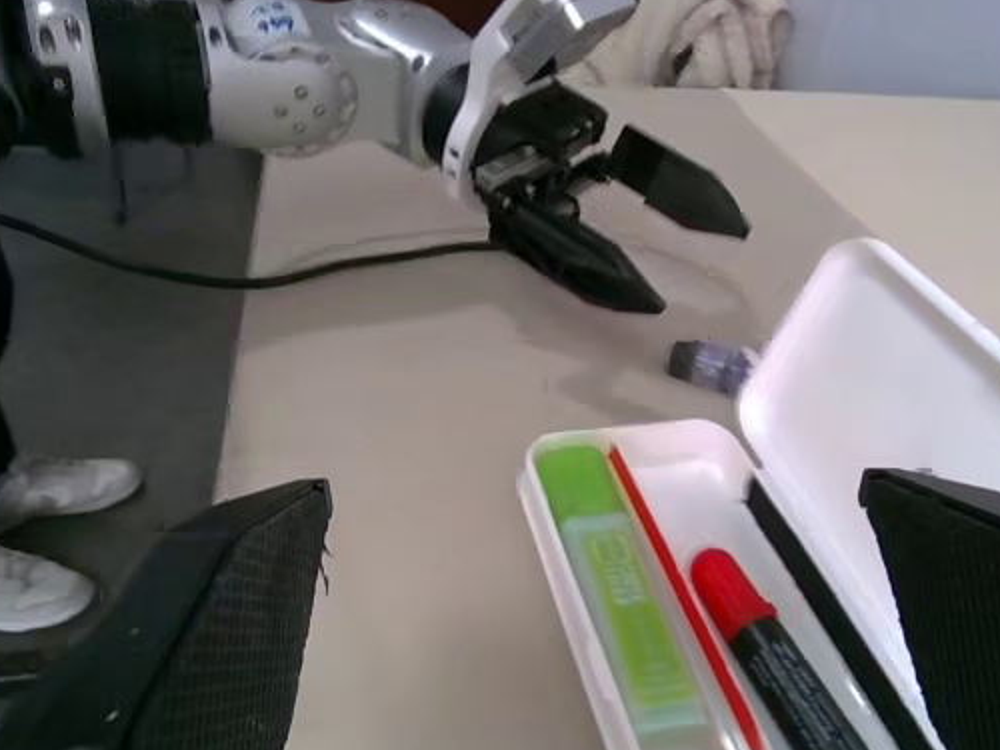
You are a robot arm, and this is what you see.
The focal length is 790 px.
Prompt: Grasp planning: width of the green highlighter in mm? Tell me briefly.
Response: I'd say 21 mm.

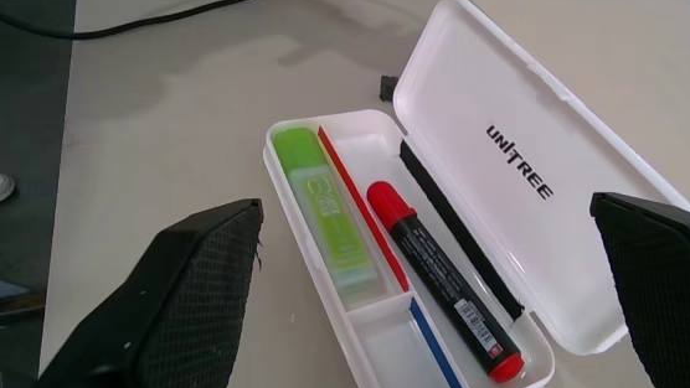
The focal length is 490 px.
Prompt: Grasp planning: width of the red marker @ (x=498, y=353) in mm? Tell me briefly.
Response: I'd say 17 mm.

